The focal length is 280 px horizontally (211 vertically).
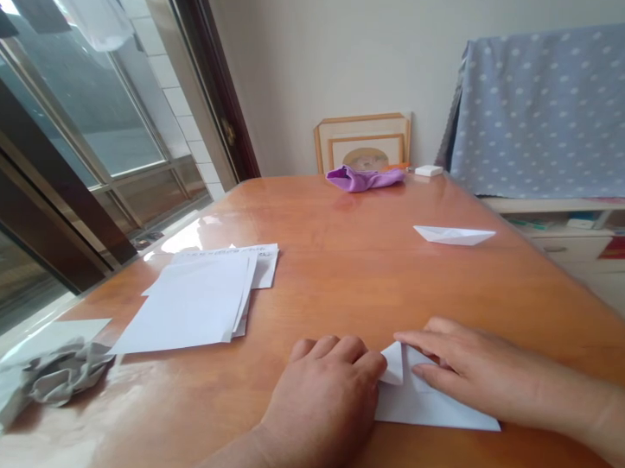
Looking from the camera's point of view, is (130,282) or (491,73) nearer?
(130,282)

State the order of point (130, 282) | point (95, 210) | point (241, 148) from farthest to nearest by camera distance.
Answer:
point (241, 148) → point (95, 210) → point (130, 282)

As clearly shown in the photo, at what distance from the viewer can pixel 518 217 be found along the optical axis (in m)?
1.412

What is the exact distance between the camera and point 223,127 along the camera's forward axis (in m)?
1.245

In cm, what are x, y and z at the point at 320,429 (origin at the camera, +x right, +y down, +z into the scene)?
(0.6, 18.8, 19.1)

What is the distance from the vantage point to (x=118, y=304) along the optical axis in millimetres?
481

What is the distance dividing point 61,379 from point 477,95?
4.865ft

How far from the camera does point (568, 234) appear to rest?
4.196 ft

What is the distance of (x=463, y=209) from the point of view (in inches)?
27.91

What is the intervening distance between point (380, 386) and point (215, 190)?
4.749 ft

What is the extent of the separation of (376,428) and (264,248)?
0.412 m

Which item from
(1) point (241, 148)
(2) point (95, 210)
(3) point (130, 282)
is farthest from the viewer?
(1) point (241, 148)

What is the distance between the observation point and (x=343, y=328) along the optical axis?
347 millimetres

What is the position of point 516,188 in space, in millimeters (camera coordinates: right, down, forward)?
(973, -289, 1283)

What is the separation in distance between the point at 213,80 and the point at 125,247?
939 mm

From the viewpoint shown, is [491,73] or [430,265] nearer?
[430,265]

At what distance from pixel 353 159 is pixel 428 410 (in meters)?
1.444

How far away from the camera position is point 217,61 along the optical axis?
112.3 centimetres

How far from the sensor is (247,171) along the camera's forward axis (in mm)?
1402

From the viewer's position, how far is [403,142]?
1.417 meters

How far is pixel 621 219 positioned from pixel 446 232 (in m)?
1.662

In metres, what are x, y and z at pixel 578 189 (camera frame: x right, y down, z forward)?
(1.260, -0.276, 1.259)
